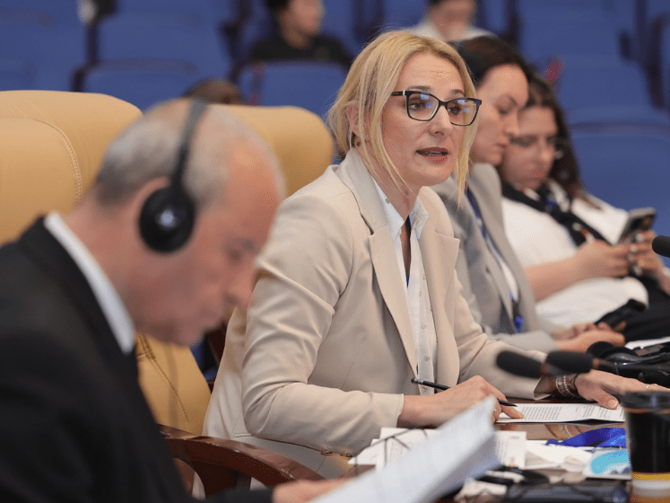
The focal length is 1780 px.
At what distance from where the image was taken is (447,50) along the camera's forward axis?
369cm

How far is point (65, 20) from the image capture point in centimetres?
948

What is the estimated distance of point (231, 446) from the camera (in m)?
3.12

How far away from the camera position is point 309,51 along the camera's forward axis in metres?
9.69

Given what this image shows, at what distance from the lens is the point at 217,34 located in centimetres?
1011

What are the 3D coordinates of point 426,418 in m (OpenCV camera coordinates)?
(0.15, 0.28, 3.02)

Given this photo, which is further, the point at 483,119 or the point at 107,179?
the point at 483,119

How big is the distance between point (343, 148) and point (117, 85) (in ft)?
14.1

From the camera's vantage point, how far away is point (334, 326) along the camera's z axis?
3.33 m

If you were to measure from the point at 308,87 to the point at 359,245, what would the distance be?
530cm

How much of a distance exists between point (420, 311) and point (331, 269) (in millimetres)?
450

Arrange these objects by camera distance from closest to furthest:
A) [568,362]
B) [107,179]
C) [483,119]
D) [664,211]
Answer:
[107,179] → [568,362] → [483,119] → [664,211]

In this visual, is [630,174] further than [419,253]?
Yes

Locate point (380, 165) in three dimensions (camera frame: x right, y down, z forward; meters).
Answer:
(0.09, -0.17, 3.62)

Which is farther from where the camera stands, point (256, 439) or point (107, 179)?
point (256, 439)

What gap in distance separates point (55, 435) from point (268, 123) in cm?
294

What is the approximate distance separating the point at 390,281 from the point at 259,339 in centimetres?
42

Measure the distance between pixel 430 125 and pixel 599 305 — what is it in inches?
84.6

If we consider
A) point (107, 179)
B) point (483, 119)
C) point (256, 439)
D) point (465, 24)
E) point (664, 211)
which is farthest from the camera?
point (465, 24)

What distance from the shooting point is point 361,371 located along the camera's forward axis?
10.9 feet

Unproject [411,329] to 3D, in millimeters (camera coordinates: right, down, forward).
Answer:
(147, 149, 3428)

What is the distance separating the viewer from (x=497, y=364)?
8.98 ft

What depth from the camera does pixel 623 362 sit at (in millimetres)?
3471
